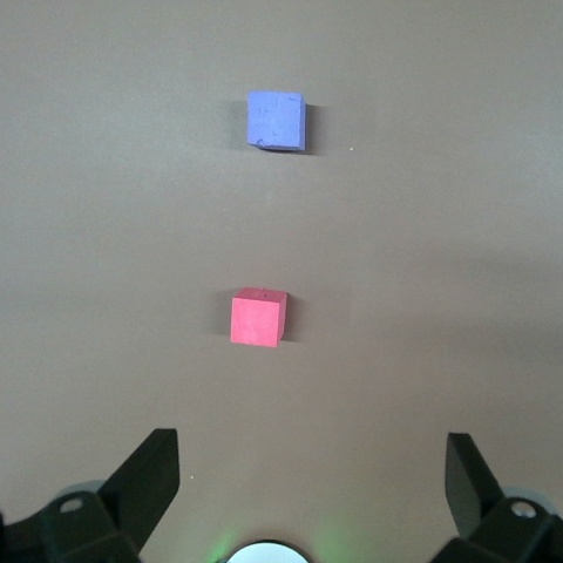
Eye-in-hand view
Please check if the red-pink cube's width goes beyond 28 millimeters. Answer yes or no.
yes
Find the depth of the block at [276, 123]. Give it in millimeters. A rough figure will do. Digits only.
521
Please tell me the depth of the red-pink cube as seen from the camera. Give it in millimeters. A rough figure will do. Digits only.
569
